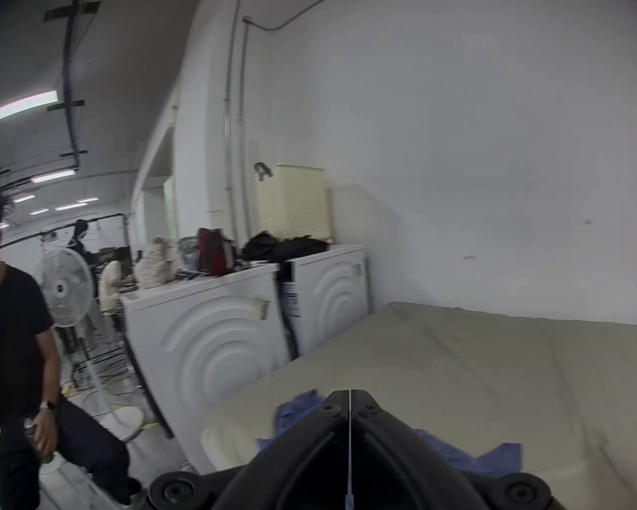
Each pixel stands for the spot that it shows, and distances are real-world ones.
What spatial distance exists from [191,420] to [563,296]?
1634 mm

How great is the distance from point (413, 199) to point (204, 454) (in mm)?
1521

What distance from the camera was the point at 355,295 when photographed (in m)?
1.315

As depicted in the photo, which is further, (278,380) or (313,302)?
(313,302)

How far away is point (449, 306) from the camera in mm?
1181

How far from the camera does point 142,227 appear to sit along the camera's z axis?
3687 mm

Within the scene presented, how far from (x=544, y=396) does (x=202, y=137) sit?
89.50 inches

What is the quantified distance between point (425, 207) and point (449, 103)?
617mm

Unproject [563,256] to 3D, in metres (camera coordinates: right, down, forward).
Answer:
(1.125, -0.039, 0.752)

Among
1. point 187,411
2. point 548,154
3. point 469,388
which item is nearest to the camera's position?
point 469,388

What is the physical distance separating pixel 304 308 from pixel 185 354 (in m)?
0.527

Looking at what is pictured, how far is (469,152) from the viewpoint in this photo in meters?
1.031

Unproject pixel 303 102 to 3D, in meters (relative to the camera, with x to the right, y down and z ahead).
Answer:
(-0.152, -1.213, 1.736)

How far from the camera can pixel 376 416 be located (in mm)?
77

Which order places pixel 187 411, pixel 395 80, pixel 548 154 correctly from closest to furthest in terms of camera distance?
pixel 187 411 → pixel 548 154 → pixel 395 80

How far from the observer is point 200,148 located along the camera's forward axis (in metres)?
1.647

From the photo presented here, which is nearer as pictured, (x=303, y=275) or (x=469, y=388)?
(x=469, y=388)

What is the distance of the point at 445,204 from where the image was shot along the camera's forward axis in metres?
1.158

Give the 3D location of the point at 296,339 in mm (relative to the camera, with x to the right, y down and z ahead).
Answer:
(-104, 370, 1046)

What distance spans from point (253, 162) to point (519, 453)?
219.6cm

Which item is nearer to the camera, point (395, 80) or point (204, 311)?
point (204, 311)

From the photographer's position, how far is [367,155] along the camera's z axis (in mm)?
1438

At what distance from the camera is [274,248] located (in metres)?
1.106
